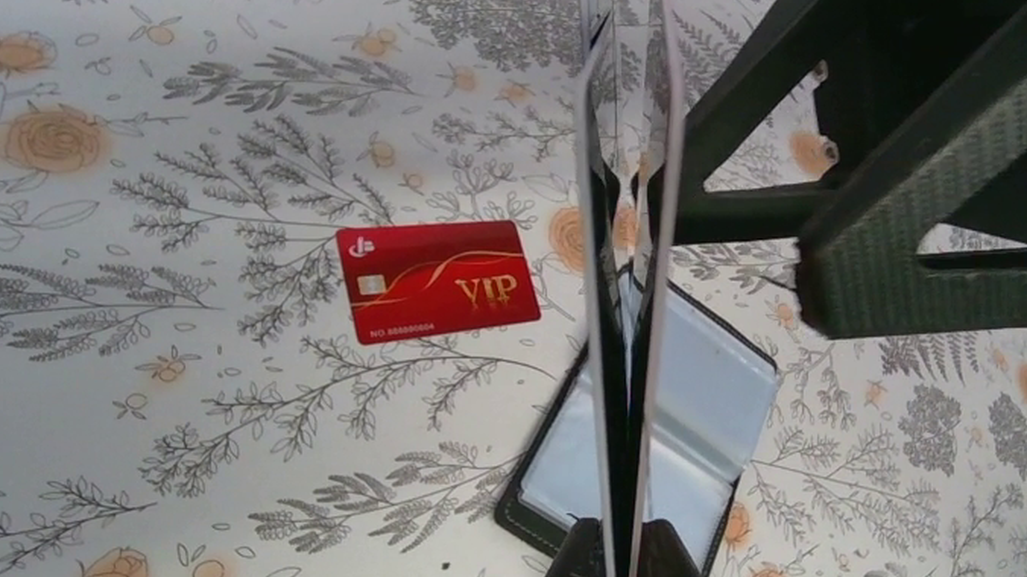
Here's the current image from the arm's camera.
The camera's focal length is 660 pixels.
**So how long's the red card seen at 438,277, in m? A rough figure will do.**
0.08 meters.

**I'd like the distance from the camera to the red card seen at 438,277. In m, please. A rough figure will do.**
0.30 meters.

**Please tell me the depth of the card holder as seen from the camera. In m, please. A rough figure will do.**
0.33 meters.

